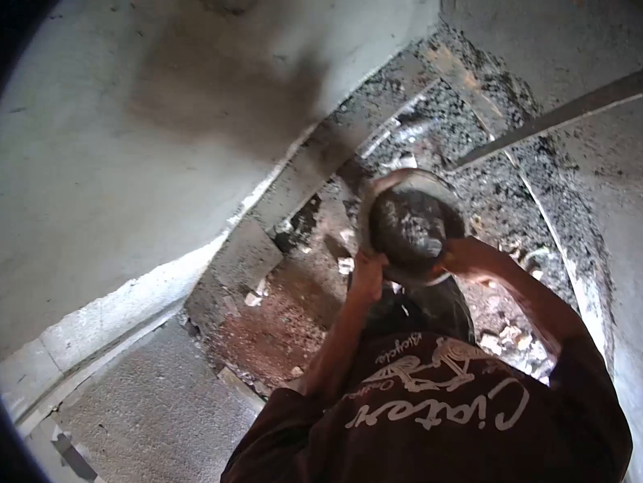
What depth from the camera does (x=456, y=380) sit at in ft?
0.782

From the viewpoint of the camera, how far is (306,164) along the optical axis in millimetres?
1325

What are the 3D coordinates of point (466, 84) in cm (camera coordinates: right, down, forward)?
(61.3, -70.7, 81.1)

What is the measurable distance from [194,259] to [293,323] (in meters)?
0.824

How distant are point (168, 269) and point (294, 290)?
2.778 feet

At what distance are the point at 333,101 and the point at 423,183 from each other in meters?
0.749

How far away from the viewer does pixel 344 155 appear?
1.238 m

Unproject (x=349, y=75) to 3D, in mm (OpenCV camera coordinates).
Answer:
(88, -661, 837)

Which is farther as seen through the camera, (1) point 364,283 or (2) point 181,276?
(2) point 181,276

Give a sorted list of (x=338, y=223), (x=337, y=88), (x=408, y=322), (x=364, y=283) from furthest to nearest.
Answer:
1. (x=338, y=223)
2. (x=337, y=88)
3. (x=408, y=322)
4. (x=364, y=283)

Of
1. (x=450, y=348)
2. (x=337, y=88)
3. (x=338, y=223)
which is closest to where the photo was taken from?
(x=450, y=348)

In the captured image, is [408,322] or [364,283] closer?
[364,283]

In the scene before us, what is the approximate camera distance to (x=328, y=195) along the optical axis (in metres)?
1.364

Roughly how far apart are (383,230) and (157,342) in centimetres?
256.0

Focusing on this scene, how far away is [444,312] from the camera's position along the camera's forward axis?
544mm

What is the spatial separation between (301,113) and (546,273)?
1.501 meters

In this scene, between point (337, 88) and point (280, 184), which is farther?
point (280, 184)

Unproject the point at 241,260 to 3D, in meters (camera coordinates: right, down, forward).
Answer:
(-0.581, 0.135, 1.755)

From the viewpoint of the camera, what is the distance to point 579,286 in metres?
0.822

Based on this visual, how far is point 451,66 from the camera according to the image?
829 millimetres

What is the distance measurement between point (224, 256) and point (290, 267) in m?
0.600

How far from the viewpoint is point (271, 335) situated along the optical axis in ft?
5.834

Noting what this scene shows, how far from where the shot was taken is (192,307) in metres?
2.282
